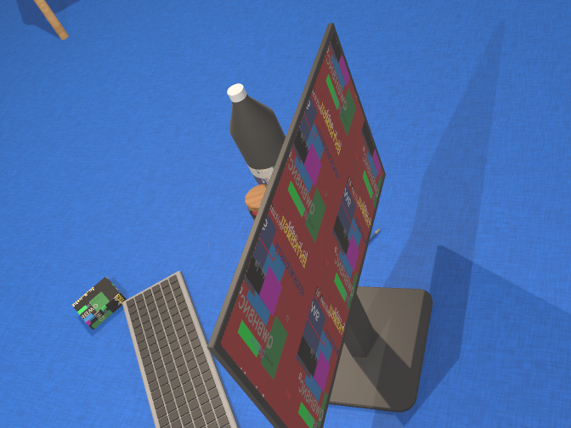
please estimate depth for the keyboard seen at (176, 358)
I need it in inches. 49.1
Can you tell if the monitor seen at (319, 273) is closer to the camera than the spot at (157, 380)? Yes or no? yes
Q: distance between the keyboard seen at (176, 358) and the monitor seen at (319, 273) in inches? 17.5
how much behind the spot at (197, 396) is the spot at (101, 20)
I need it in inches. 41.9
